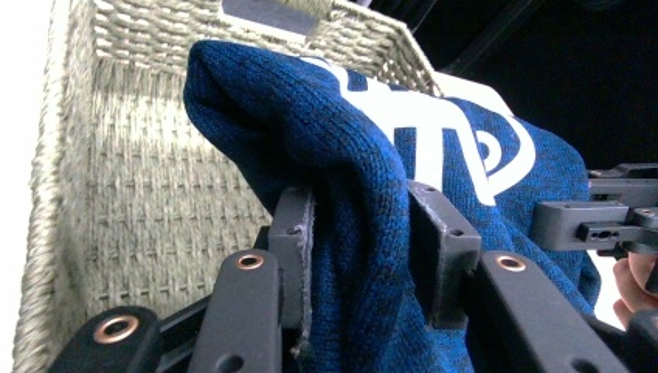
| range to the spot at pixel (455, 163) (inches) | 6 |
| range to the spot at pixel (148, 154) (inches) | 10 |
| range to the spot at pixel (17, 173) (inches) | 8 |
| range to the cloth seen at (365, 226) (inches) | 4 |
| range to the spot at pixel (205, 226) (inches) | 10 |
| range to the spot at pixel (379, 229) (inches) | 3 |
